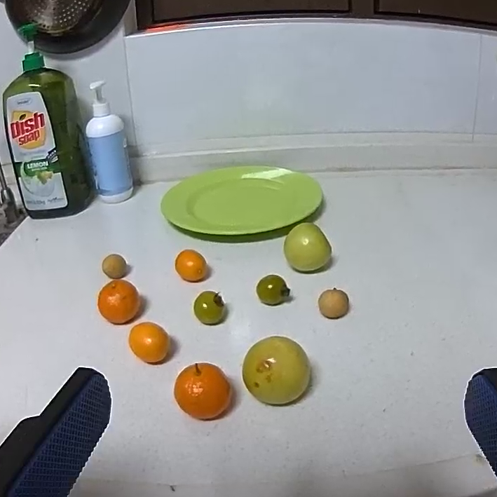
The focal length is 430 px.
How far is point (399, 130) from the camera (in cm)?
70.3
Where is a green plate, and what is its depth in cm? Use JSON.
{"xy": [225, 200], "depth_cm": 61.2}
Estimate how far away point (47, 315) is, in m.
0.393
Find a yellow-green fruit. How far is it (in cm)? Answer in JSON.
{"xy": [275, 365], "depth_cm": 28.5}
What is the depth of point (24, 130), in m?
0.520
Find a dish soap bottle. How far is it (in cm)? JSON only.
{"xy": [42, 109], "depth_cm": 51.3}
